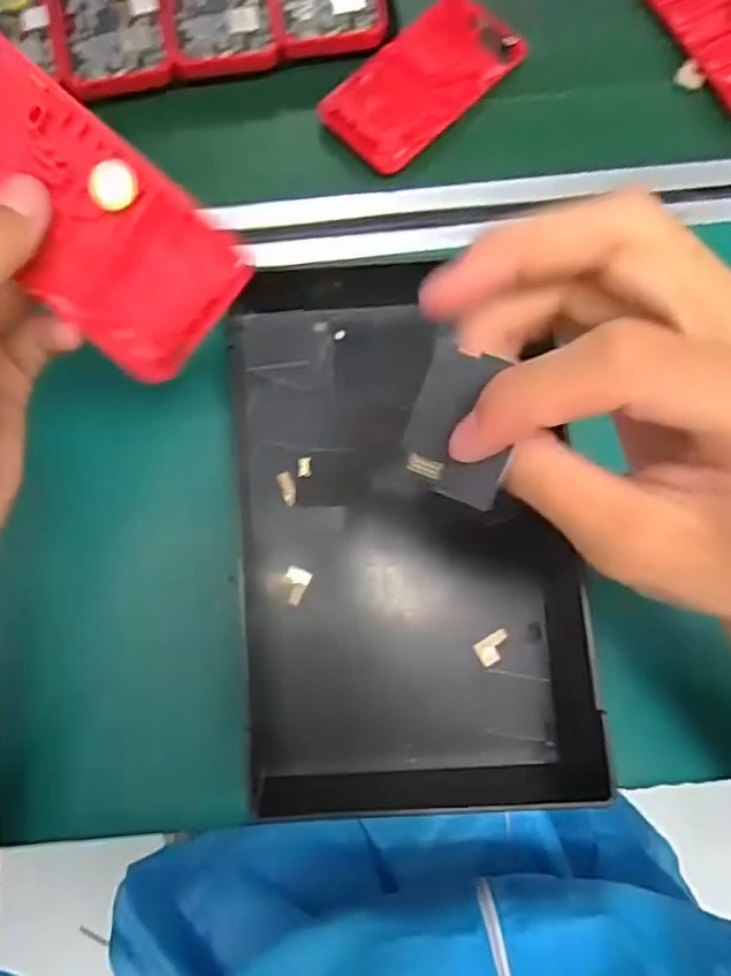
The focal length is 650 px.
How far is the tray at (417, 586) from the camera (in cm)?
34.6
